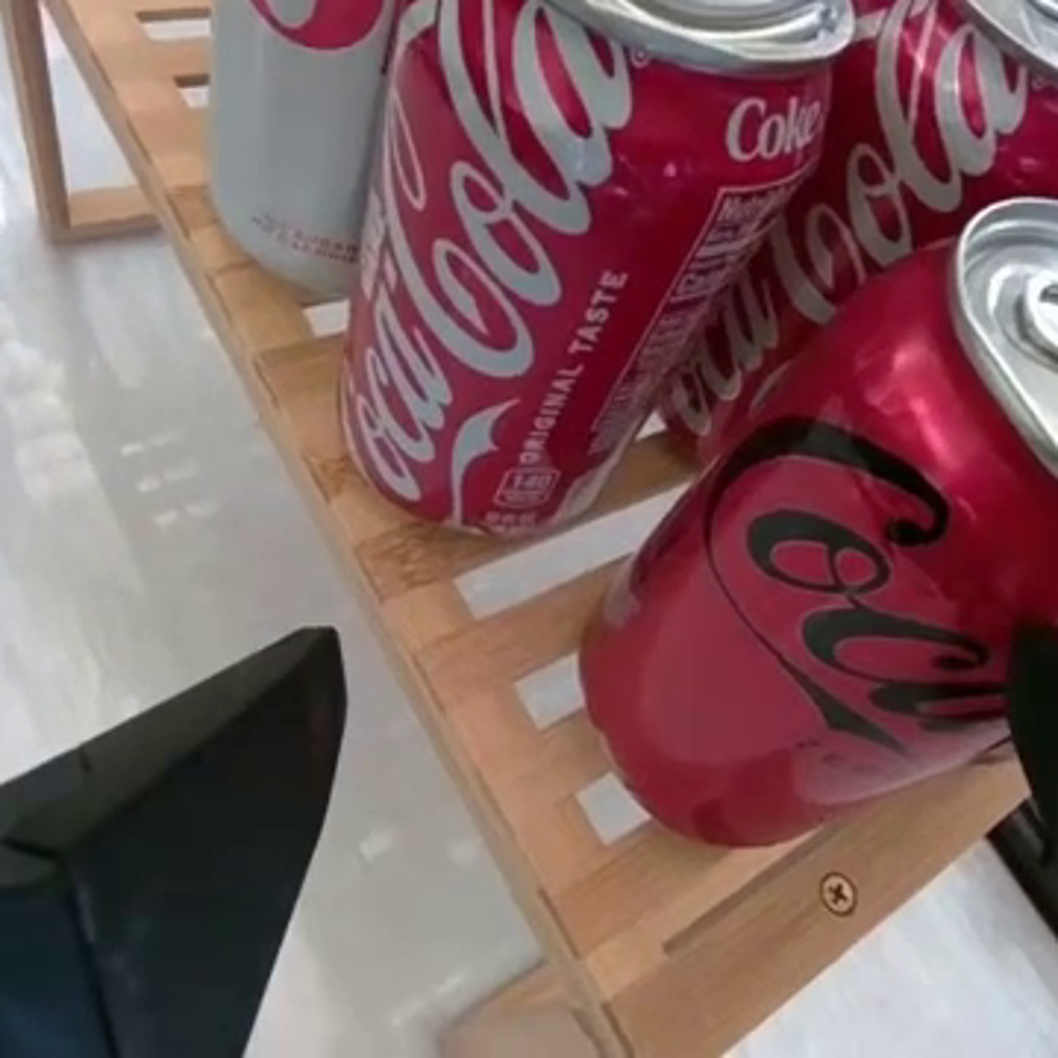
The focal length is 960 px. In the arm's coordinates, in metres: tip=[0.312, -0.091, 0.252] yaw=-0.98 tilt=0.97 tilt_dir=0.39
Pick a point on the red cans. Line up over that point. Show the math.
Red cans: pixel (883, 648)
Going straight down, the gripper lands at: (390, 992)
Offset right in the image: about 0.030 m
Offset up in the image: about 0.010 m
Image right, in the arm's axes = (cos(yaw), sin(yaw)) = (cos(-0.98), sin(-0.98)) = (0.557, -0.830)
Image up, in the arm's axes = (-sin(yaw), cos(yaw)) = (0.830, 0.557)
Move = offset right * image right + offset up * image up = 0.030 * (0.557, -0.830) + 0.010 * (0.830, 0.557) = (0.025, -0.019) m
New position = tip + move = (0.312, -0.091) + (0.025, -0.019) = (0.337, -0.110) m
Distance to move = sqrt(0.025^2 + (-0.019)^2) = 0.031 m
Already lined up (within 0.02 m)? 0.031 >= 0.02, so no
